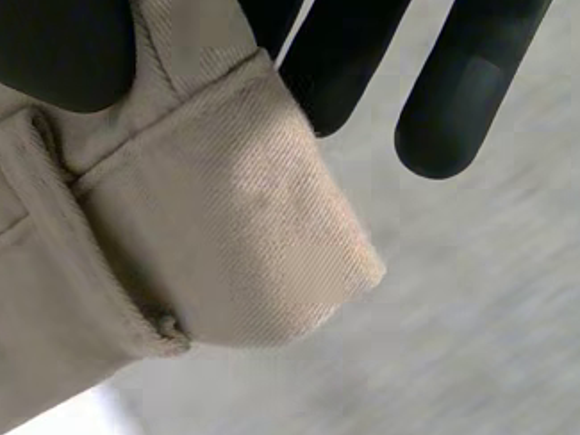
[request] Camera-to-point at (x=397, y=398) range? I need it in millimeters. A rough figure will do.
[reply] Maybe 575mm.
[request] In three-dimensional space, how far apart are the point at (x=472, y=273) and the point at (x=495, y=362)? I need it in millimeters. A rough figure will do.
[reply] Close to 71mm.
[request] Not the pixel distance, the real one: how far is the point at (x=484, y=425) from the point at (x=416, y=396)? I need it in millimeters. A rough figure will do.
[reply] Approximately 55mm.
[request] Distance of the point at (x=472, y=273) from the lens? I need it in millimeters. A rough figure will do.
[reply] Around 569mm.
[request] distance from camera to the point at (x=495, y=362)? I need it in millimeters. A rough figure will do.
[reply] Approximately 572mm.
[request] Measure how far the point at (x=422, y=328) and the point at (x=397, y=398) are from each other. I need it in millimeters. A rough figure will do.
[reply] Approximately 58mm.
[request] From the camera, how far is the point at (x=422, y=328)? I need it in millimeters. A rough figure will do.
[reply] 572mm from the camera.
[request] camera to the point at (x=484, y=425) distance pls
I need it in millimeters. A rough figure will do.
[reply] Roughly 574mm from the viewpoint.
